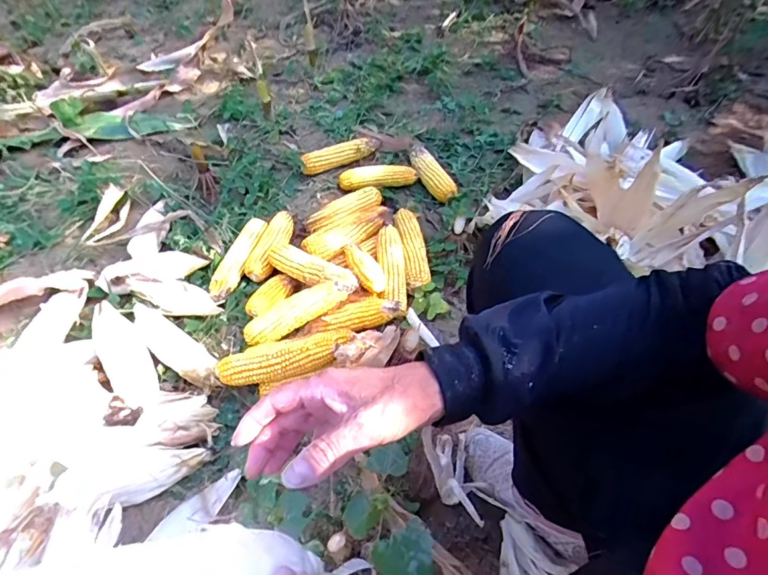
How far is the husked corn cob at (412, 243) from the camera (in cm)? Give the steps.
Edge pixels: (403, 207), (419, 286)
True span ≈ 16.5 cm
Apparent span = √((419 − 403)² + (286 − 207)²) = 81 px
Focal length ≈ 440 px
Distance from the camera = focal length × true span / apparent span = 440 × 16.5 / 81 = 89.6 cm
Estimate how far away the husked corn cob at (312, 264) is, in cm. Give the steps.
Edge pixels: (268, 250), (355, 288)
True span ≈ 18.0 cm
Apparent span = √((355 − 268)² + (288 − 250)²) = 95 px
Distance from the camera = focal length × true span / apparent span = 440 × 18.0 / 95 = 83.4 cm
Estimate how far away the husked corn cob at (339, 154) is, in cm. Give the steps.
Edge pixels: (303, 166), (379, 143)
True span ≈ 19.9 cm
Apparent span = √((379 − 303)² + (166 − 143)²) = 79 px
Distance from the camera = focal length × true span / apparent span = 440 × 19.9 / 79 = 110.8 cm
